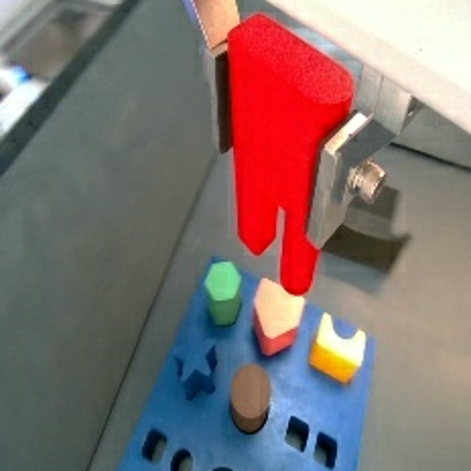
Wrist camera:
Were the blue board at <321, 419> exchanged with an item placed at the very middle of the picture, in which direction, right or left, would the item be carried?
Right.
For someone standing in front of the camera and facing it, is the blue board at <321, 419> to their left or right?
Left.
